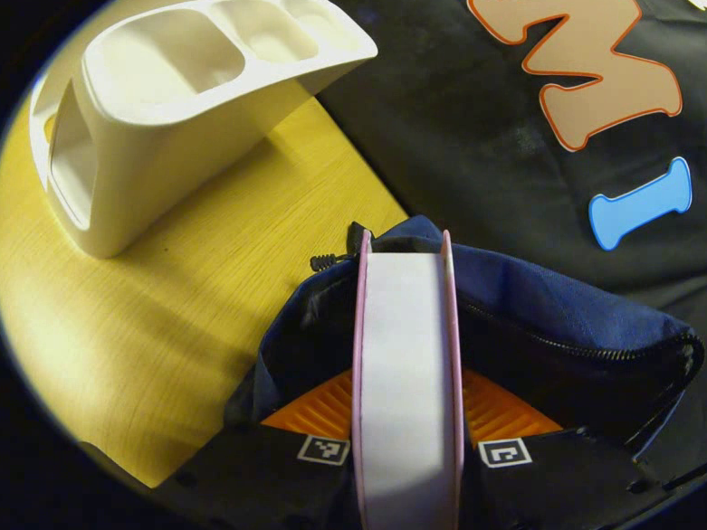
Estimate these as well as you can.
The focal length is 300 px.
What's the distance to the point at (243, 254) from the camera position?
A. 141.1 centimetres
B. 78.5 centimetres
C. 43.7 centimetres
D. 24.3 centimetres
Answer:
D
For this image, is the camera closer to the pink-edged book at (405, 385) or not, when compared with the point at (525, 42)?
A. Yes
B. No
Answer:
A
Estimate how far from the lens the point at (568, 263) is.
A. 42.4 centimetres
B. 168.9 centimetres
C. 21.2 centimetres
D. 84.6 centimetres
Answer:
A
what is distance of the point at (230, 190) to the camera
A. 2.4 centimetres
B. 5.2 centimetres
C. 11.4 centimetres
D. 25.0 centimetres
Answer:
D
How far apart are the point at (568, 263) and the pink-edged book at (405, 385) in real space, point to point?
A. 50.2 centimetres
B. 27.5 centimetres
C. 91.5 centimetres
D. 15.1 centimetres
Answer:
A
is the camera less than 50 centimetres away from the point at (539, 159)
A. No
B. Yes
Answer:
B
